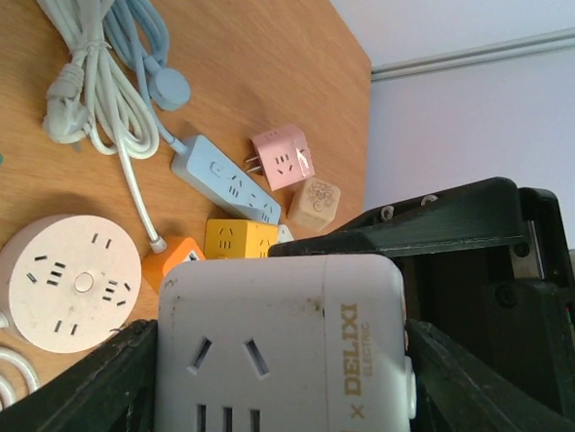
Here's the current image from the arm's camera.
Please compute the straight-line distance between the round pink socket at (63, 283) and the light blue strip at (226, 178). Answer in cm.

19.7 centimetres

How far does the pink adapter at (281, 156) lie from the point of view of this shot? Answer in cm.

45.5 centimetres

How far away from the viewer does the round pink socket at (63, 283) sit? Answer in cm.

26.6 centimetres

